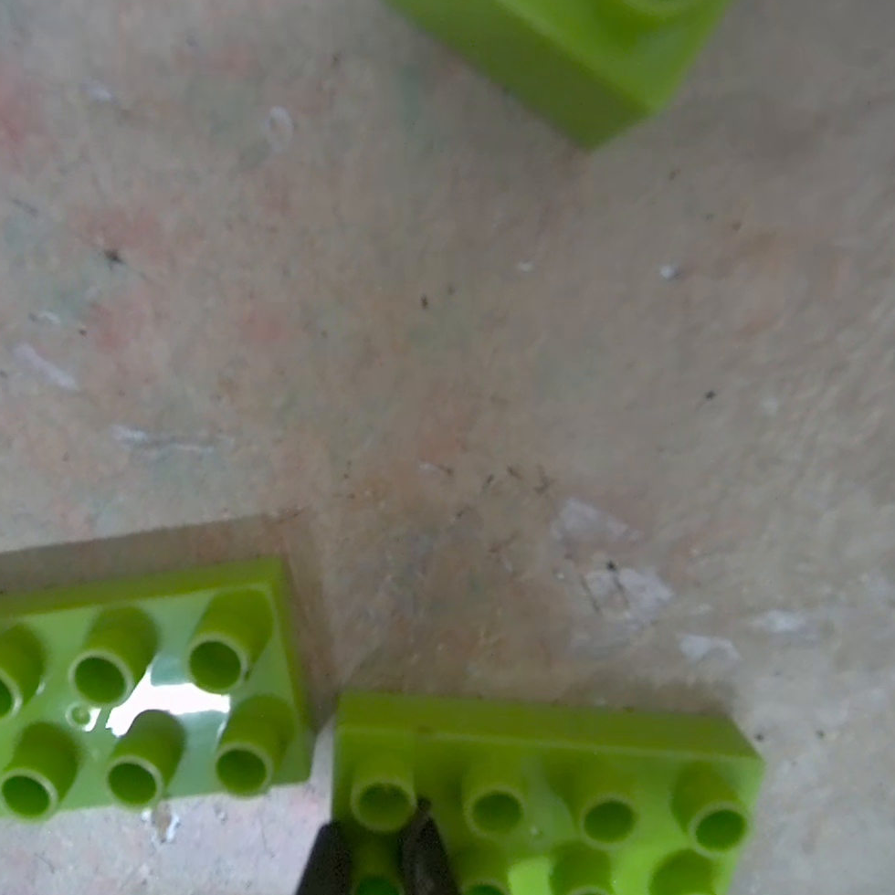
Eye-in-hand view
If the gripper is at the image centre, which way, right or left, must it move in the image to reach the green square brick at column 584, row 33? Answer in JSON.

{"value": "right"}

Suppose a sheet of paper hides the photo's left half. Would most of the green square brick at column 584, row 33 be hidden? Answer in JSON.

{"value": "no"}

If pixel size alone were used to judge real size, would that method overestimate or underestimate the green square brick at column 584, row 33 relative to the lime green lego brick at column 590, row 809? Answer in JSON.

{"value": "overestimate"}

Which half of the frame is the better place to drop a tool that must not touch the lime green lego brick at column 590, row 809, left or right? Answer in JSON.

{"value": "left"}

If the green square brick at column 584, row 33 were moved to exactly where the lime green lego brick at column 590, row 809 is, would it look smaller in the photo? Answer in JSON.

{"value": "yes"}

Which way should the camera turn, left or right, for the lime green lego brick at column 590, row 809 to leave the frame before whatever is at the centre of the current view does? Answer in JSON.

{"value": "left"}

